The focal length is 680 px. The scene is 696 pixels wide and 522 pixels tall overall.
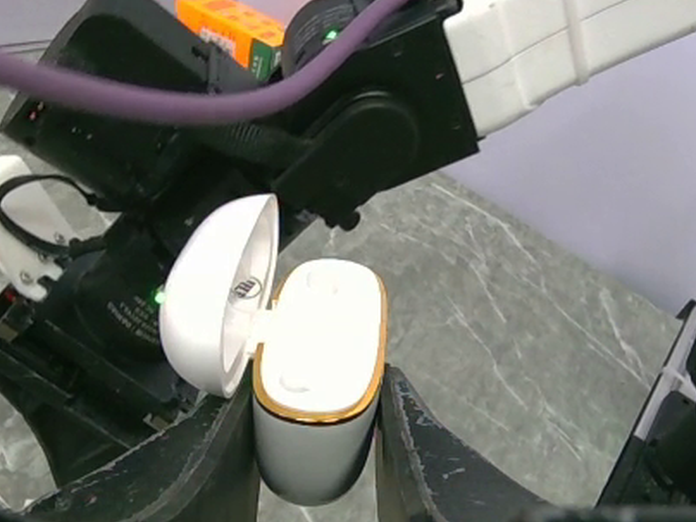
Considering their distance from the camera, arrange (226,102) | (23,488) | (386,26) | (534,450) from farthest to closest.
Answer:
(534,450)
(23,488)
(386,26)
(226,102)

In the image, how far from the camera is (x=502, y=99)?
24.6cm

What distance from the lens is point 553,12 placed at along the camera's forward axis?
9.23 inches

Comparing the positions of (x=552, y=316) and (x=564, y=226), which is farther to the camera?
(x=564, y=226)

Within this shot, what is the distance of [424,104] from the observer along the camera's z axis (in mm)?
239

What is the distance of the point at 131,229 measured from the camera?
0.879 ft

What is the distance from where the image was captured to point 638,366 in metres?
0.624

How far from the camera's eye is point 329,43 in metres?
0.231

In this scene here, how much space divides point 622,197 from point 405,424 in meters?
0.716

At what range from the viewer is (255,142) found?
0.239 metres

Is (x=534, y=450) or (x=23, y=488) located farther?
(x=534, y=450)

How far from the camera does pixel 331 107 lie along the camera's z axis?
9.22 inches

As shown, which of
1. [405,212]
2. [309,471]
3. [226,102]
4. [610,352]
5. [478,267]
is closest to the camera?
[309,471]

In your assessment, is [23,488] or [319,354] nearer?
[319,354]

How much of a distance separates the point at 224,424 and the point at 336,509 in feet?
1.078

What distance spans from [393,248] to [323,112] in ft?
1.380

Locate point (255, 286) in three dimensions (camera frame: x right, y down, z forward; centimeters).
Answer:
(-1.8, 0.5, 13.6)

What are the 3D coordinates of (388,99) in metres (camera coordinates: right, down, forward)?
(0.014, -0.054, 0.229)

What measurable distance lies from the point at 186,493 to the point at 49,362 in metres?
0.236

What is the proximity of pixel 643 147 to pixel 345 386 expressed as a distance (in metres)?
0.695

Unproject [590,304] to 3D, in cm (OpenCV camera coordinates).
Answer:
(24.7, 4.4, 68.3)

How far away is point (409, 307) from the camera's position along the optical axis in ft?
1.928

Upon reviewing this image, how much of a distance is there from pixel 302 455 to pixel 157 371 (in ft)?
0.647
